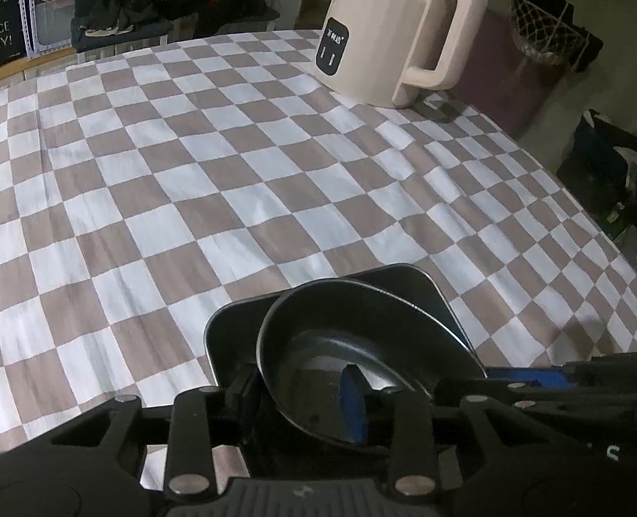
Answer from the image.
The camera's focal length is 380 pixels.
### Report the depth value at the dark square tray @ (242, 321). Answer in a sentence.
The distance between the camera and the dark square tray @ (242, 321) comes out to 0.182 metres.

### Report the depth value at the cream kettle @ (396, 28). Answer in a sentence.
The distance between the camera and the cream kettle @ (396, 28) comes out to 0.358 metres.

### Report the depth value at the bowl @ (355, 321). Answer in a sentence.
The distance between the camera and the bowl @ (355, 321) comes out to 0.192 metres.

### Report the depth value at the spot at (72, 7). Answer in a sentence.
The distance between the camera and the spot at (72, 7) comes out to 1.194 metres.

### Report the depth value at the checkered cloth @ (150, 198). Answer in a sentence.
The distance between the camera and the checkered cloth @ (150, 198) comes out to 0.271 metres.

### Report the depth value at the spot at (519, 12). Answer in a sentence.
The distance between the camera and the spot at (519, 12) comes out to 1.234 metres.

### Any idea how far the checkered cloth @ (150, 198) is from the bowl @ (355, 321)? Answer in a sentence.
Taking depth into account, the checkered cloth @ (150, 198) and the bowl @ (355, 321) are 0.185 metres apart.

